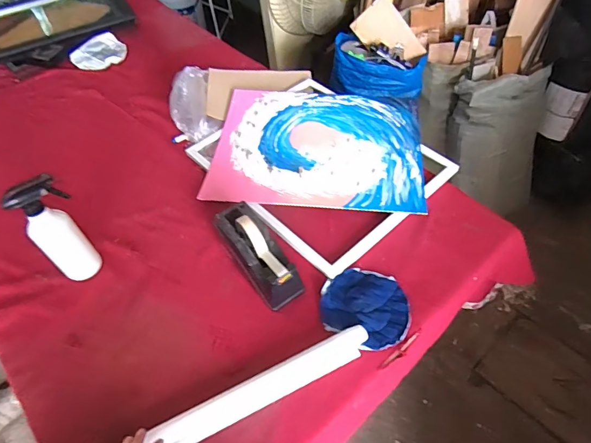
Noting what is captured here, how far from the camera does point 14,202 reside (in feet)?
2.266

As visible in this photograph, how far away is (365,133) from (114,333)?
0.714m

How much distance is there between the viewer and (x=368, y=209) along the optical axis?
888mm

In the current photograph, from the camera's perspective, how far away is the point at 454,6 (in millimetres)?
1500

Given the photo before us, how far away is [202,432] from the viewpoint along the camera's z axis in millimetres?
637

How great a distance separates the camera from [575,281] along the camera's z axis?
1.585m

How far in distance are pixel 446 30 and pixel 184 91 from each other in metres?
1.037

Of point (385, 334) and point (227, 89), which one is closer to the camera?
point (385, 334)

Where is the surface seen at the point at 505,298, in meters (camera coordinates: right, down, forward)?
(0.800, 0.294, 1.555)

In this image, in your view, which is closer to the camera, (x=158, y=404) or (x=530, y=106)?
(x=158, y=404)

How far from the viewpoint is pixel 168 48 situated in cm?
128.3

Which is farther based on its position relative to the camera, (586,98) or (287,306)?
(586,98)

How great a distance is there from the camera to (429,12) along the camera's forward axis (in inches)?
59.48

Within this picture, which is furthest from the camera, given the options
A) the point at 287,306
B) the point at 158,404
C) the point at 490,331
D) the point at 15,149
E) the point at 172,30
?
the point at 490,331

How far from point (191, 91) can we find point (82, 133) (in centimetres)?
33.8

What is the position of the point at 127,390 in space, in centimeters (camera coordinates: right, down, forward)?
(-27.2, 27.5, 68.6)

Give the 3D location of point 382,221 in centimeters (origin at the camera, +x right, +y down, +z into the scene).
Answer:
(18.8, -0.1, 89.2)

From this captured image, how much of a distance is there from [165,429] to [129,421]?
0.260 ft

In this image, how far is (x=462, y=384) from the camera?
1.394 metres

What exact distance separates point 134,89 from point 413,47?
3.030 feet

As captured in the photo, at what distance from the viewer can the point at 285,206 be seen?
888 mm

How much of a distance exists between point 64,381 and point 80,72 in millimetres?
992

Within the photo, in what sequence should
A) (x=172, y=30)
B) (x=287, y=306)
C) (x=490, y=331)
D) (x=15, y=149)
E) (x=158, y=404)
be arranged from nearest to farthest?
(x=158, y=404) → (x=287, y=306) → (x=15, y=149) → (x=172, y=30) → (x=490, y=331)
